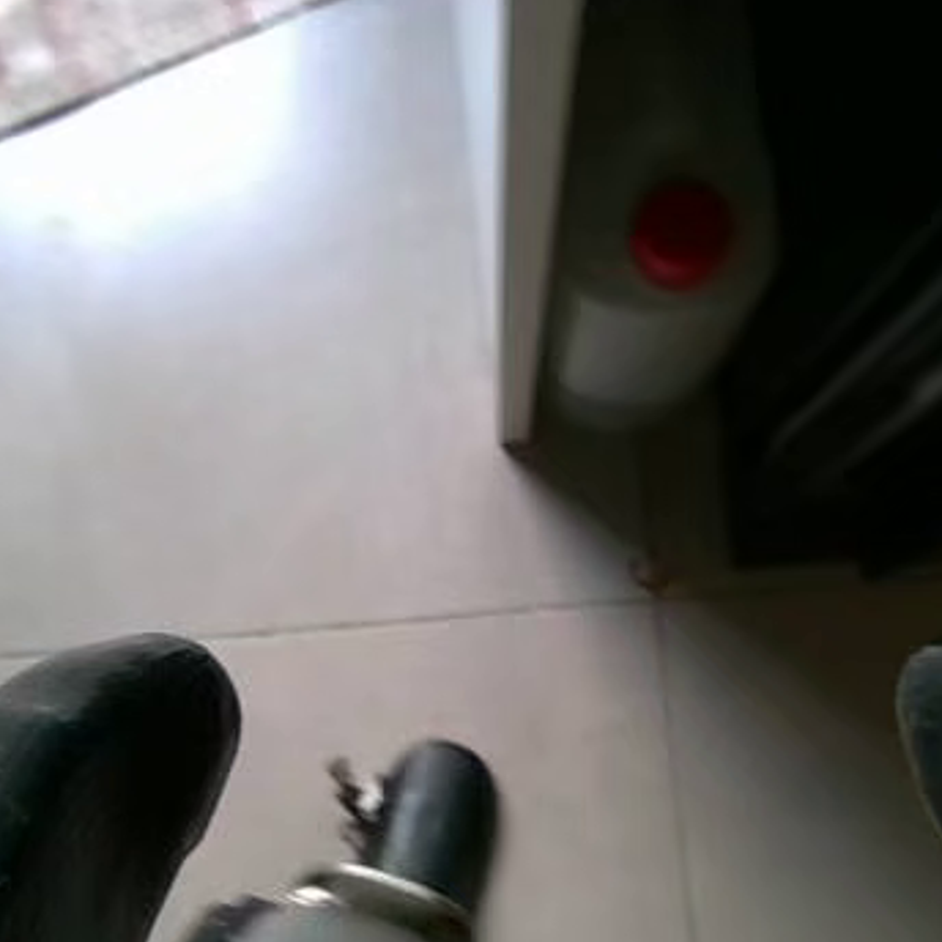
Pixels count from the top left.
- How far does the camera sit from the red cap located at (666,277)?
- 18.6 in
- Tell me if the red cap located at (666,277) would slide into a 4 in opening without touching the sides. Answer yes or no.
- yes
